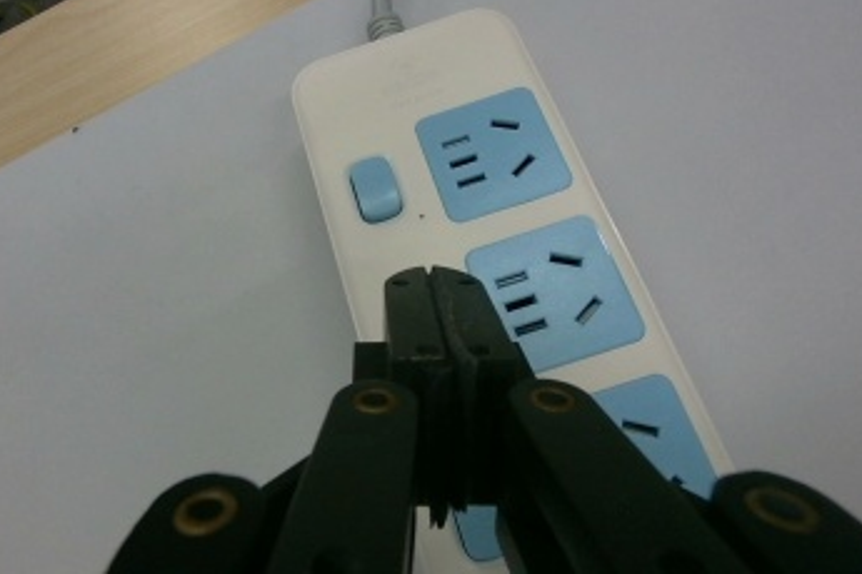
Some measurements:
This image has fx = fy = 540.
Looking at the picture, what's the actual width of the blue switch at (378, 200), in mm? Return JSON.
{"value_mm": 11}
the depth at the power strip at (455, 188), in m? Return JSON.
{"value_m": 0.144}
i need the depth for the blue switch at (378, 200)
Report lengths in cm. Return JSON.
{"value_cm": 14.4}
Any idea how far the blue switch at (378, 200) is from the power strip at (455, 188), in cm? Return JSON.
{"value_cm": 2.1}
